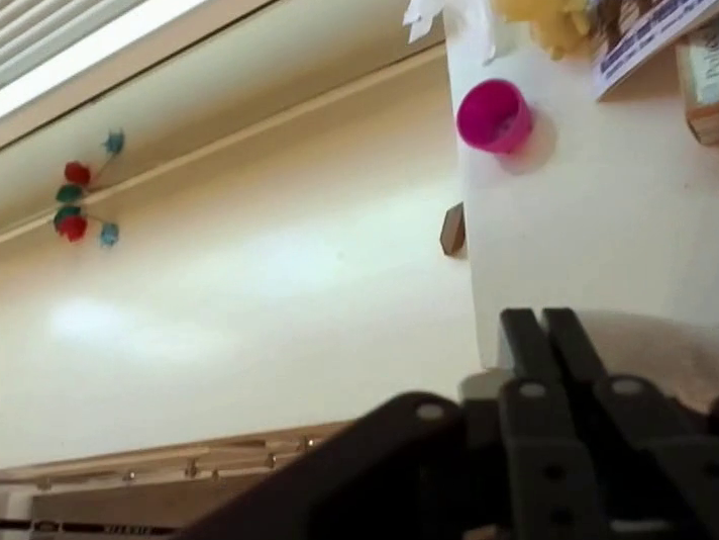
Give the depth of the pink cup relative to the camera.
It's about 60.8 centimeters away.
Judging by the image, how wide do you think the pink cup is?
I'd put it at 5.6 centimeters.
